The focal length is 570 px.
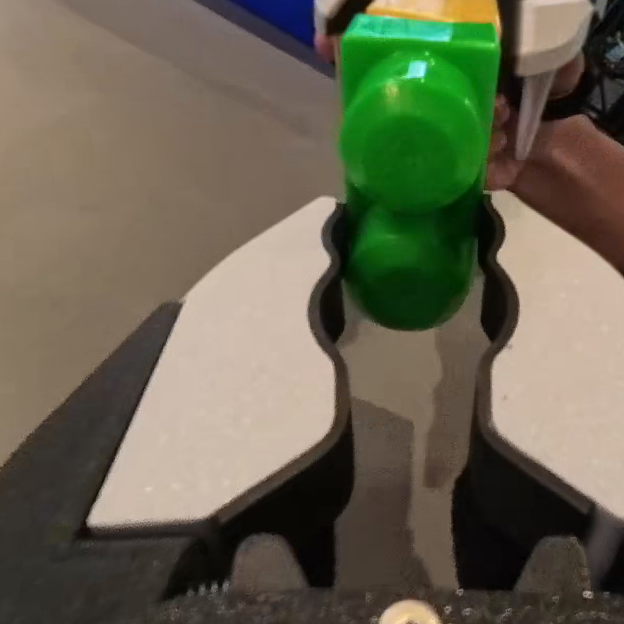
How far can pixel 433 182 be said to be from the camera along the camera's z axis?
3.92 inches

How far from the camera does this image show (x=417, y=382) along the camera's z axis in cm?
26.0

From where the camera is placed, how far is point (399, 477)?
0.753ft

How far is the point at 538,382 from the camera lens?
76 mm

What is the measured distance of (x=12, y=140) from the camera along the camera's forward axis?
0.845 ft

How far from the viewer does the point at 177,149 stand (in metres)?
0.292

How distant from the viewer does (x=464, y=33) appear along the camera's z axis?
0.101 meters

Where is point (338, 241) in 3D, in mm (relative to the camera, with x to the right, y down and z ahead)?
(7, -16, 120)

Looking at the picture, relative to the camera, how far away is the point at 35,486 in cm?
7.6

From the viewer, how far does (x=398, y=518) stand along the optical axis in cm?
21.9
